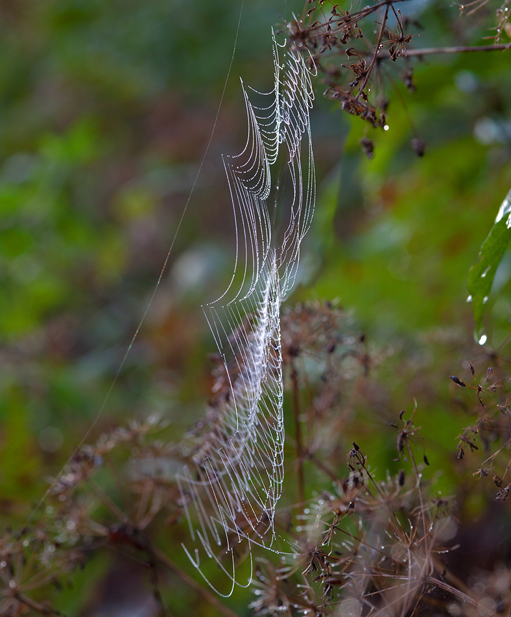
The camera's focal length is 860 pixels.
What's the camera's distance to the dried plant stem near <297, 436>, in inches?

15.1

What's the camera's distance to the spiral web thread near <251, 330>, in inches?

15.3

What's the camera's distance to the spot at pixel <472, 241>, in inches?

21.5

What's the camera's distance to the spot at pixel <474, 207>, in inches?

21.2

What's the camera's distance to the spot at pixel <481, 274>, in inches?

12.6

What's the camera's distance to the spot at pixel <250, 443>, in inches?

15.9

